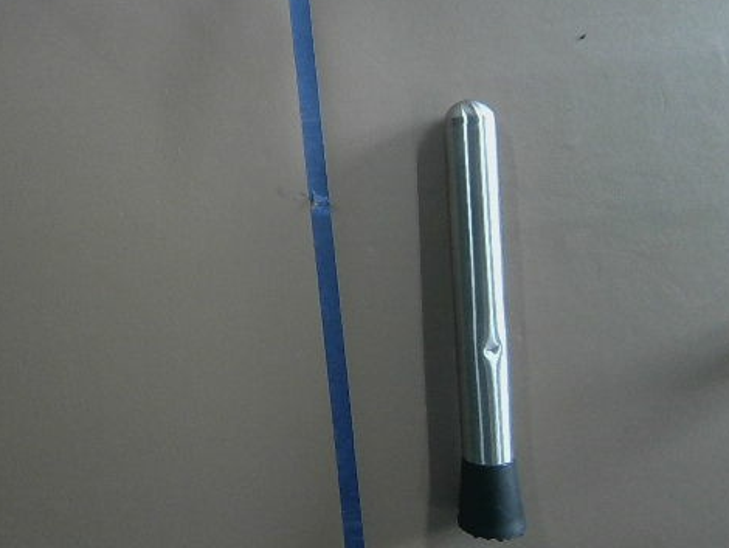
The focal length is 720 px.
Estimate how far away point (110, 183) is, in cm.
36.2
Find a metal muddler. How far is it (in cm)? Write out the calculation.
Pixel: (490, 509)
Edge pixels: (460, 103), (492, 538)
Span in the image = √((492 − 460)² + (538 − 103)²) = 436 px
Real span ≈ 20.7 cm
Distance = focal length × real span / span in the image = 720 × 20.7 / 436 = 34.2 cm
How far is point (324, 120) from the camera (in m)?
0.359
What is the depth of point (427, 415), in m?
0.365
